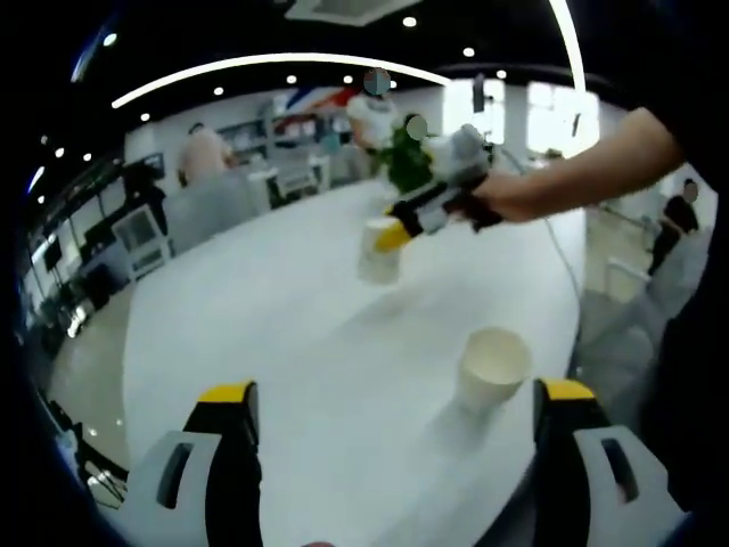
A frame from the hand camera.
**How far is the spot at (388, 438) from where the picture was taken?**
0.244 meters.

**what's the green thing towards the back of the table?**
a leafy plant

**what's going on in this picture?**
a gripper camera looks over a big white table with pale cups on it, while someone's arm reaches in with another gripper and people are in the room behind.

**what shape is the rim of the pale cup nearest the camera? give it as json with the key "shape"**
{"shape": "round"}

